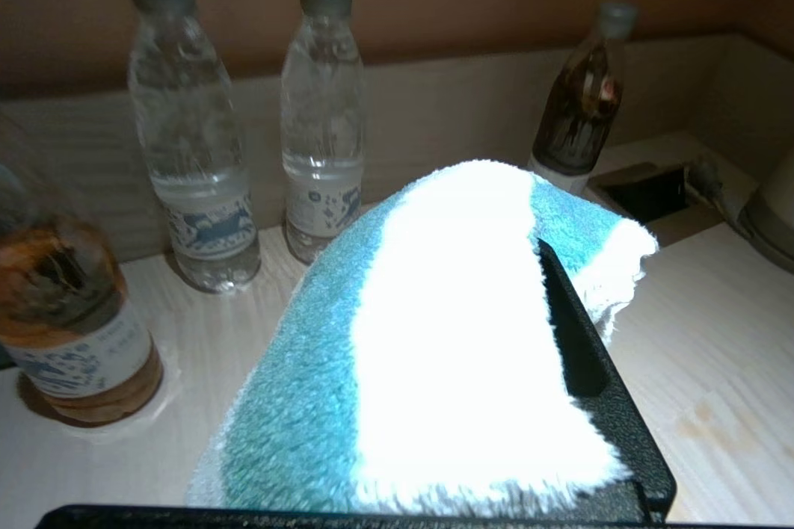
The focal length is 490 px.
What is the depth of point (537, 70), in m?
0.514
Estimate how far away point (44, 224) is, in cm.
23.3
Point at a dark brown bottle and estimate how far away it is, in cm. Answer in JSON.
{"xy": [585, 98], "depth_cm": 40.5}
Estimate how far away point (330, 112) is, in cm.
34.5
